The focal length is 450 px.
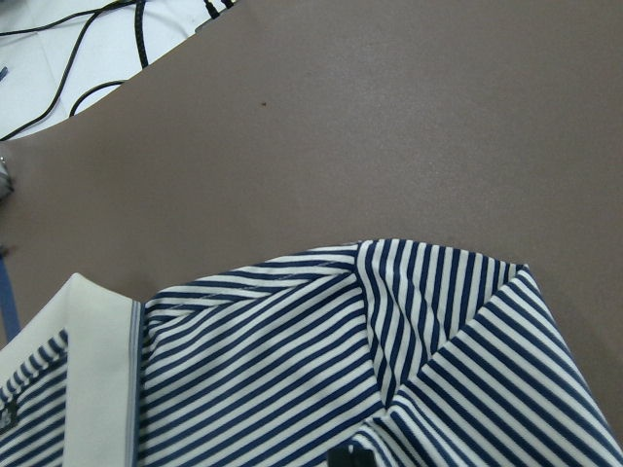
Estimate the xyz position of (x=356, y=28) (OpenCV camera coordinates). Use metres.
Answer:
(0.025, -0.115, 0.254)

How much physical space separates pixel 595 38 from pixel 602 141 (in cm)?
5.5

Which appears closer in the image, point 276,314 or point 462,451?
point 462,451

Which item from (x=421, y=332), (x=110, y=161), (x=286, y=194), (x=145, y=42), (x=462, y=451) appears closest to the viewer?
(x=462, y=451)

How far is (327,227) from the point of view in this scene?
22.2 cm

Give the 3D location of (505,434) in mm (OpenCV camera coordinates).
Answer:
(70, 73, 163)

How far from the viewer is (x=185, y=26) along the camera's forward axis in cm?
44.0

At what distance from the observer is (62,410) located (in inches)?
8.80

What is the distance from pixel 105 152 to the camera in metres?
0.276

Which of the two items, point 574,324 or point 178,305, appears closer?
point 574,324

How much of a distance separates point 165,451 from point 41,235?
0.496 feet

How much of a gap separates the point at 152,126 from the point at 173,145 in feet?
0.073

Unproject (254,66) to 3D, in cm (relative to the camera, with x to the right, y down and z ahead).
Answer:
(-3.4, -9.8, 26.6)

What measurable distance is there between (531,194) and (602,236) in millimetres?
33

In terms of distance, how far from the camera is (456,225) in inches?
8.06

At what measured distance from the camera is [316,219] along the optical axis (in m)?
0.225

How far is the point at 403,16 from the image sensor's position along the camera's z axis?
248mm

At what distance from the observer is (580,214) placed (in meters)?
0.191

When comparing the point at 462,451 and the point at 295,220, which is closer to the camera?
the point at 462,451

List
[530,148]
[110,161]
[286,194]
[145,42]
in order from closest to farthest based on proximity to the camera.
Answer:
[530,148] → [286,194] → [110,161] → [145,42]

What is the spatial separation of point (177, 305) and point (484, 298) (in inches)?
5.70

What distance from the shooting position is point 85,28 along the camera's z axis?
483 mm

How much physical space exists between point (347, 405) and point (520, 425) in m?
0.066
